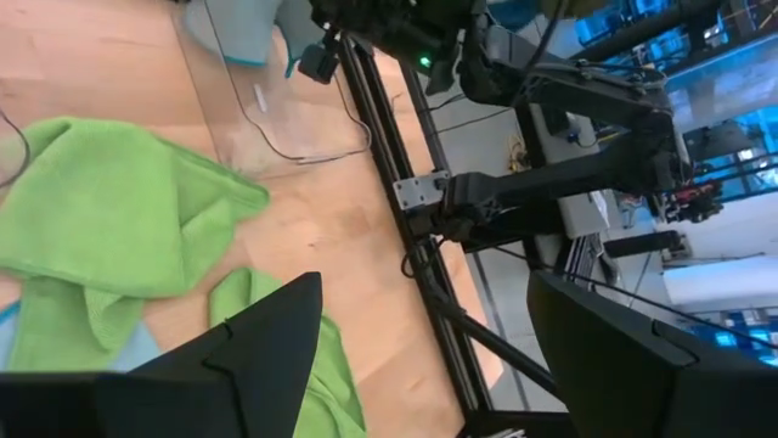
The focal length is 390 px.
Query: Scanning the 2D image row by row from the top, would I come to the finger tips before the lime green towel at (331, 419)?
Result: Yes.
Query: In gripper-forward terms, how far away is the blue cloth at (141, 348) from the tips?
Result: 20.0 cm.
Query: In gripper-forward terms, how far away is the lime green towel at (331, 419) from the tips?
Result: 25.5 cm.
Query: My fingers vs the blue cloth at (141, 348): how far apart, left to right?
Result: Left 24.1 cm.
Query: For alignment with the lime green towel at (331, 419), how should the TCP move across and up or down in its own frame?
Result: Left 8.2 cm, down 31.6 cm.
